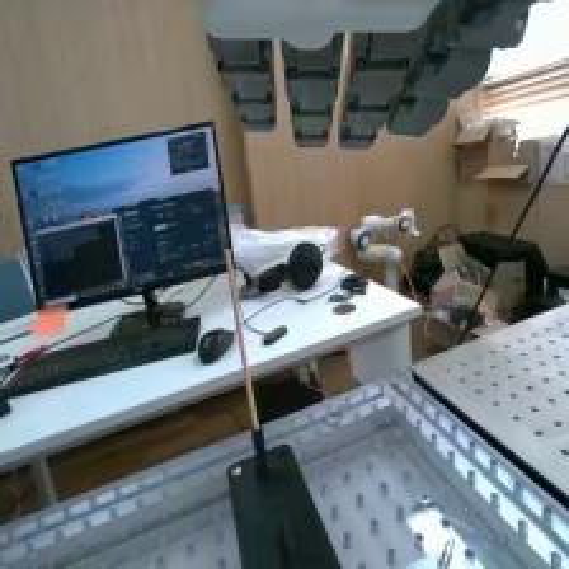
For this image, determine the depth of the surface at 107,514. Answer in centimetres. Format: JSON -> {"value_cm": 35.0}
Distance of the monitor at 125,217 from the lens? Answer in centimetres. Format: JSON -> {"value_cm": 97.4}
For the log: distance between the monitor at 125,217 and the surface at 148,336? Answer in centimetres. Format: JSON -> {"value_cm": 27.2}
